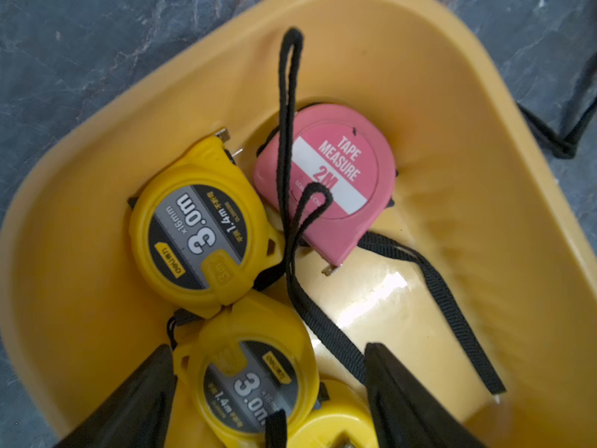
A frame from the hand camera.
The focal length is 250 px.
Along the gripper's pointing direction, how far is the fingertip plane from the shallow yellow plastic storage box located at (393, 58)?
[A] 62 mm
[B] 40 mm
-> [B] 40 mm
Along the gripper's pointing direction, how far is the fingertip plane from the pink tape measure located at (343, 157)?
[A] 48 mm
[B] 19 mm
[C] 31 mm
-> [A] 48 mm
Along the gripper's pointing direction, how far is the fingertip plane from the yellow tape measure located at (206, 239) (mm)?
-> 25 mm
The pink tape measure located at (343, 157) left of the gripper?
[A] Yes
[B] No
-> [B] No
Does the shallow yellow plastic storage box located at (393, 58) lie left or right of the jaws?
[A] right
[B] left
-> [A] right
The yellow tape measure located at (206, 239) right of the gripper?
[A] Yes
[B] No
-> [B] No
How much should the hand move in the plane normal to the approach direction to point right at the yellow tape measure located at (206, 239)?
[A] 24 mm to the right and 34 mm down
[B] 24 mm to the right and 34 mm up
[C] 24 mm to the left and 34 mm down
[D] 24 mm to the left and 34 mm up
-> [D] 24 mm to the left and 34 mm up
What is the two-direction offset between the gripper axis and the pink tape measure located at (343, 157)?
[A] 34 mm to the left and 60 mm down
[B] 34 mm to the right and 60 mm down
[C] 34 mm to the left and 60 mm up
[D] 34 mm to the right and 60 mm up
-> [D] 34 mm to the right and 60 mm up
